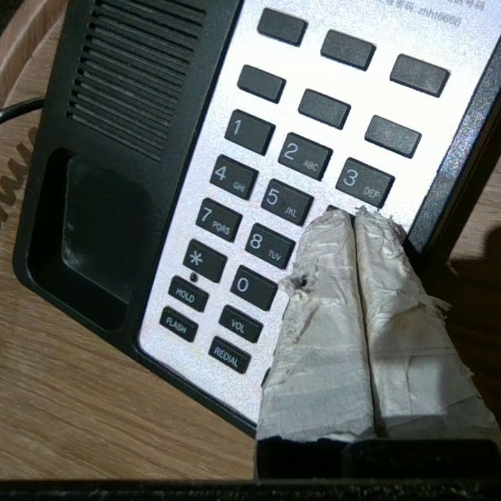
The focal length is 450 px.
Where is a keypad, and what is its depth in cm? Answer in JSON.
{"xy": [303, 157], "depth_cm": 13.5}
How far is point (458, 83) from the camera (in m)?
0.12
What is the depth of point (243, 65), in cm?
14.0
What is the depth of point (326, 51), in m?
0.13
